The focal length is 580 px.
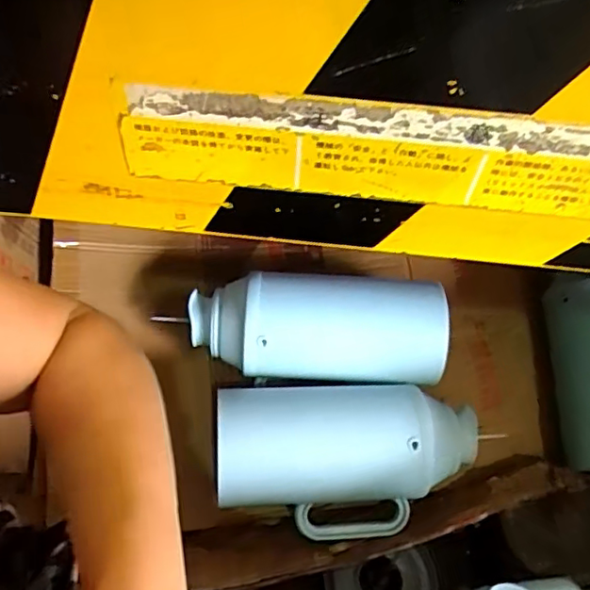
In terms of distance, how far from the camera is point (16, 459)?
719mm

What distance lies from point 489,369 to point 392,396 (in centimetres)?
22.5

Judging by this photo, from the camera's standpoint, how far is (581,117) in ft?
0.94

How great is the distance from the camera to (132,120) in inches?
12.06

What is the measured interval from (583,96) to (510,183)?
6.1cm

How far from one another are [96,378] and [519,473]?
2.189 ft

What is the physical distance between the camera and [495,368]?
895 mm

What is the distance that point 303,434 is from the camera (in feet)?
2.40

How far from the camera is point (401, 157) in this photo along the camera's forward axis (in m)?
0.32

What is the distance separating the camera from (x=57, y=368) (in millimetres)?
323

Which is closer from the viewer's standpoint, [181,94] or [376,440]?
[181,94]

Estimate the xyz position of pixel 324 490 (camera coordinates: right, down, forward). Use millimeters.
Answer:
(37, 243, 723)

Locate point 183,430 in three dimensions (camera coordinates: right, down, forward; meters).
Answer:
(-0.156, 0.189, 0.815)

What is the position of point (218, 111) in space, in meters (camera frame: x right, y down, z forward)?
(-0.040, -0.094, 0.300)

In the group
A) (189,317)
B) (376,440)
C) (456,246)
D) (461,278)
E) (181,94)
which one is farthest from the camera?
(461,278)

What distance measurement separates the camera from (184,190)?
1.148 feet

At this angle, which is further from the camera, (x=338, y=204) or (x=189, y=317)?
(x=189, y=317)

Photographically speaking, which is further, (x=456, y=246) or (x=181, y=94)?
(x=456, y=246)

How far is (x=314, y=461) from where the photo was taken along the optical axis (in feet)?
2.38

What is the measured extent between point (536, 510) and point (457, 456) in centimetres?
12.7

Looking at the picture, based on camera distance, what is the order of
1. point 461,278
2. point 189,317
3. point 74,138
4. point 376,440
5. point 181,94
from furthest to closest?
1. point 461,278
2. point 189,317
3. point 376,440
4. point 74,138
5. point 181,94

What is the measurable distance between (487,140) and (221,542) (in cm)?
67.6

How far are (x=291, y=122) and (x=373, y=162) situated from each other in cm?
5.1
